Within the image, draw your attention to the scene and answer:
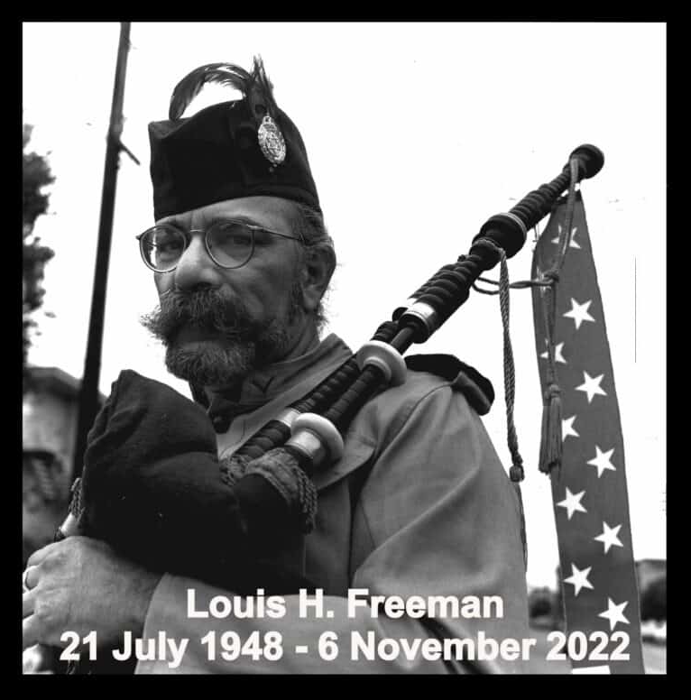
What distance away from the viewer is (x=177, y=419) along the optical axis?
6.13 ft

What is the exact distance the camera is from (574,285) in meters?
2.58

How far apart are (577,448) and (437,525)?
0.73 m

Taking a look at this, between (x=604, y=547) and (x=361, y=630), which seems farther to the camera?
(x=604, y=547)

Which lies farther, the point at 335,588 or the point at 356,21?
the point at 356,21

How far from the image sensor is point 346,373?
2.09m

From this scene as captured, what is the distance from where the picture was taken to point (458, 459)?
1.96 meters

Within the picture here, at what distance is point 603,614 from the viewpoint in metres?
2.33

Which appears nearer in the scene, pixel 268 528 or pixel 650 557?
pixel 268 528

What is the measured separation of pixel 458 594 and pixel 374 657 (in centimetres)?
19

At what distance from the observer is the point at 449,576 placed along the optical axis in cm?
182

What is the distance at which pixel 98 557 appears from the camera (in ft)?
6.20

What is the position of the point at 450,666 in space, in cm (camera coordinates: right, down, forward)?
(19, 58, 181)

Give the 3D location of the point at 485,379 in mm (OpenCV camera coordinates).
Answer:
(313, 65, 2202)

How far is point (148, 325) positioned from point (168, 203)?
0.29 meters

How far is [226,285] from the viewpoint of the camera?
84.3 inches

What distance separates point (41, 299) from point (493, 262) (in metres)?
1.86

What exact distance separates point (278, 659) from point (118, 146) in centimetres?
178

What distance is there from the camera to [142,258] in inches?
89.9

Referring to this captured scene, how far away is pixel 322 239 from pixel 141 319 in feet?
1.56

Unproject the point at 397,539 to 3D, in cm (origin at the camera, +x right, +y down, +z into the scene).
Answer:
(10, 35, 184)
